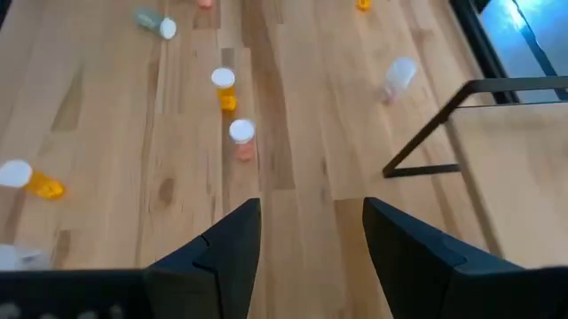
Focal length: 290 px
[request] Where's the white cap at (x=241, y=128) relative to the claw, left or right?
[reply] Left.
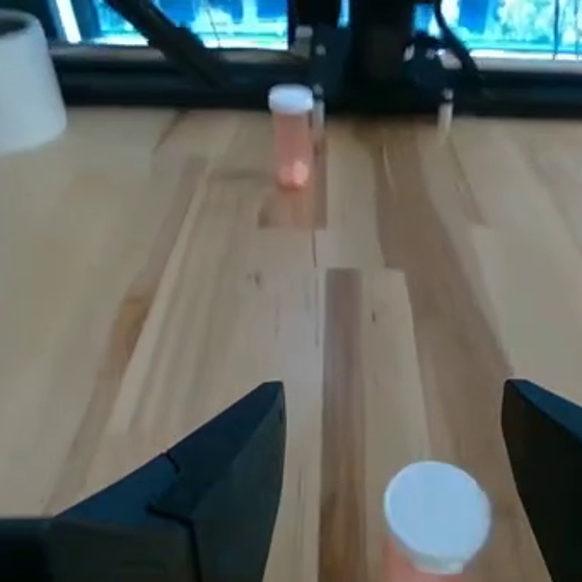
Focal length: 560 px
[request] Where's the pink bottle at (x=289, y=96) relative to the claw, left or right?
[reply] Left.
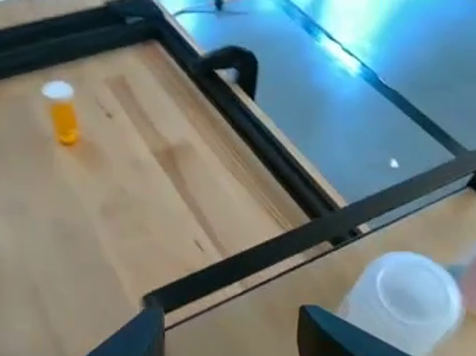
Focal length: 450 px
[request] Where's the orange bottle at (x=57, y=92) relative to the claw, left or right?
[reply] Left.
